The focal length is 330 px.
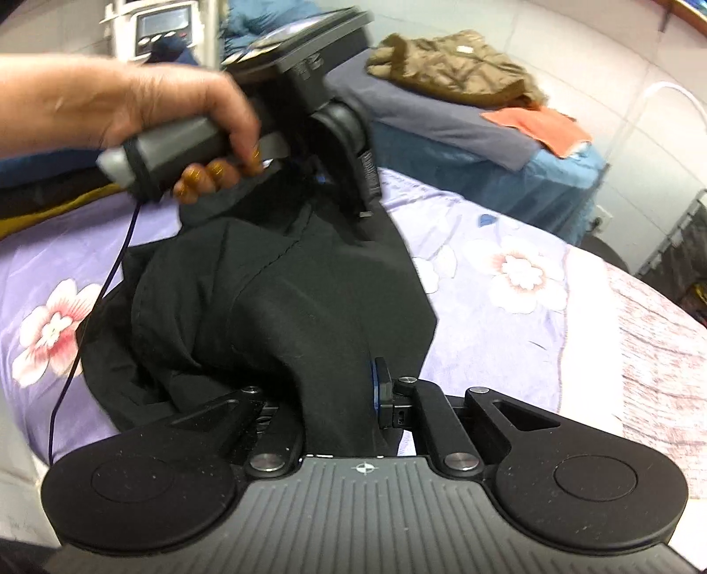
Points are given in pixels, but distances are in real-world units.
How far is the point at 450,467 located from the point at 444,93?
3.676ft

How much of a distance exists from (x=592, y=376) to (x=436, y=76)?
3.363 feet

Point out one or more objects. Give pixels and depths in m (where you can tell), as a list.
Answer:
- brown jacket [455,70]: 0.954 m
- thin cable [87,320]
- orange cloth [543,126]: 0.774 m
- bedsheet [494,326]

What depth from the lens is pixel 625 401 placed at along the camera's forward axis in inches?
10.92

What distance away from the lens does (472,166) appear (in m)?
0.837

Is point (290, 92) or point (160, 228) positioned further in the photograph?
point (160, 228)

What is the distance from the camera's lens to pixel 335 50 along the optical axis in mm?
162

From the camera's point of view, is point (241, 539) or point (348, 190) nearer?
point (241, 539)

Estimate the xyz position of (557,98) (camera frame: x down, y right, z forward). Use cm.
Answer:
(-83.1, 87.8, 109.1)

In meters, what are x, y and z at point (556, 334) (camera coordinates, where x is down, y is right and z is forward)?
(0.058, 0.238, 0.346)

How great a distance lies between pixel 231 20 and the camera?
1.111 metres

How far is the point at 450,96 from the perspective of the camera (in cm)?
91.9

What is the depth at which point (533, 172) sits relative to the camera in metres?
0.747

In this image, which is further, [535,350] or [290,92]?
[535,350]

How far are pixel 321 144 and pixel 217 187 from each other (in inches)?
2.74

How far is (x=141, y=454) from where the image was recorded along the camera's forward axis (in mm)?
50

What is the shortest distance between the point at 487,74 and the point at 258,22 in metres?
1.151

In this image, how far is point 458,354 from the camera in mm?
309
